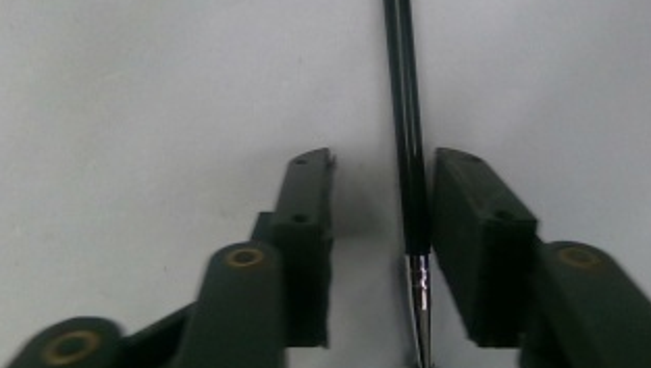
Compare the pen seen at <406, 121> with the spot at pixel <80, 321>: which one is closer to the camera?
The spot at pixel <80, 321>, I think.
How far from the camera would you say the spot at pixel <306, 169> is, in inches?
3.4 inches.
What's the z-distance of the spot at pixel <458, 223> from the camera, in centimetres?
The camera is 8.0 centimetres from the spot at pixel <458, 223>.
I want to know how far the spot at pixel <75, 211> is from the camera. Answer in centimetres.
Its depth is about 11.0 centimetres.
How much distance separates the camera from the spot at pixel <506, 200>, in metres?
It's roughly 0.075 metres from the lens.
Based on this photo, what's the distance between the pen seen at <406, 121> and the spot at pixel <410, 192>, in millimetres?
About 17 millimetres.
